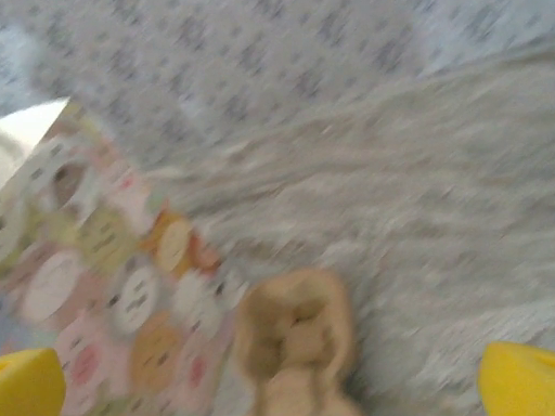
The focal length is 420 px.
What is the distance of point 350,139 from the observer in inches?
21.68

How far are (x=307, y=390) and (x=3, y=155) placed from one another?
26.8cm

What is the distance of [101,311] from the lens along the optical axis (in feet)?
0.97

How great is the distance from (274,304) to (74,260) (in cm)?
18.3

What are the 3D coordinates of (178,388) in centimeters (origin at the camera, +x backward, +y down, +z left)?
(-36.4, 15.6, 8.6)

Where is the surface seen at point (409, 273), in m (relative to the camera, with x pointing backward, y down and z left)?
(-0.401, 0.062, -0.124)

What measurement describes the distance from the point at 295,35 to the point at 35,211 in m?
0.41

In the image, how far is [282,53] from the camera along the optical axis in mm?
572

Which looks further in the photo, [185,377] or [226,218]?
[226,218]

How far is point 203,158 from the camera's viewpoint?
0.66 m

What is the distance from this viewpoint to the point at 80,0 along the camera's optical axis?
0.53 m

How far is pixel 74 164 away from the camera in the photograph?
282 millimetres

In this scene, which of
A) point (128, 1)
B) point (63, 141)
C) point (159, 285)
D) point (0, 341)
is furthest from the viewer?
point (128, 1)

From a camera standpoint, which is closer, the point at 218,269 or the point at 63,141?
the point at 63,141

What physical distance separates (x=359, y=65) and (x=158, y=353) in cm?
44.6

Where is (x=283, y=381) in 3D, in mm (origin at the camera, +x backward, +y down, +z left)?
(-323, 133, -4)

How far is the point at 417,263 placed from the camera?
1.326ft

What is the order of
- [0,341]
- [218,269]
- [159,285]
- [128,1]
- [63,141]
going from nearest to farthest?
[0,341] < [63,141] < [159,285] < [218,269] < [128,1]

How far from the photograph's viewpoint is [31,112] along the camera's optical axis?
29.7 centimetres

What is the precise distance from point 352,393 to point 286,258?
0.534ft

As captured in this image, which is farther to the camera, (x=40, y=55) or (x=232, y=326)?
(x=40, y=55)

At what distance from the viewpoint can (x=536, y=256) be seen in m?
0.36

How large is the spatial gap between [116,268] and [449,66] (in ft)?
1.62
